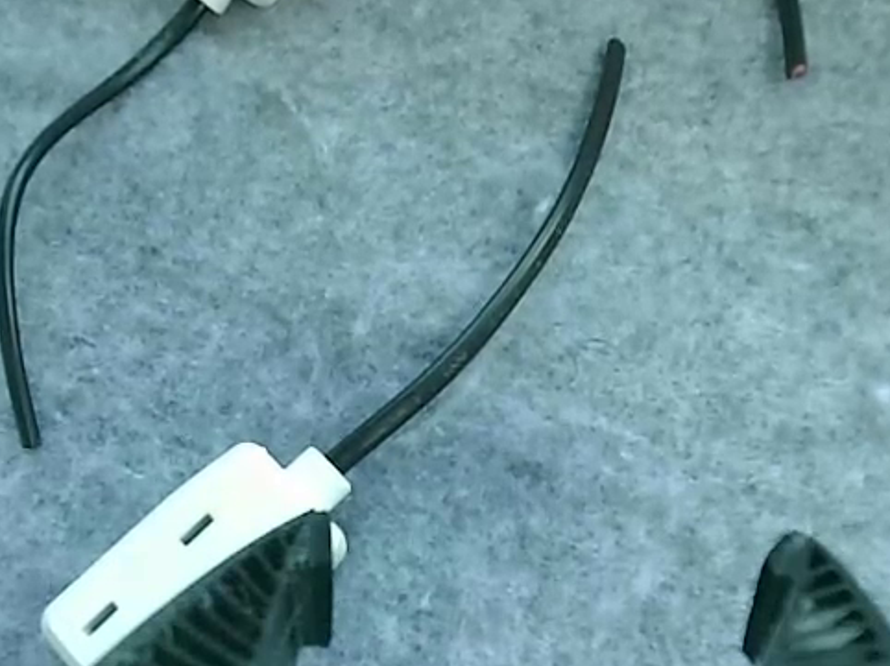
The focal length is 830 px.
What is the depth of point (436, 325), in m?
0.182
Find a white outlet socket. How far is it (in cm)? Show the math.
Pixel: (172, 561)
Opposite edges: (44, 636), (319, 453)
Size in the image = √((319 - 44)² + (636 - 453)²) = 330 px
Real size ≈ 5.7 cm
Distance from the camera = focal length · real size / size in the image = 830 · 5.7 / 330 = 14.3 cm
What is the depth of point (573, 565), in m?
0.163
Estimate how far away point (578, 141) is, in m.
0.197
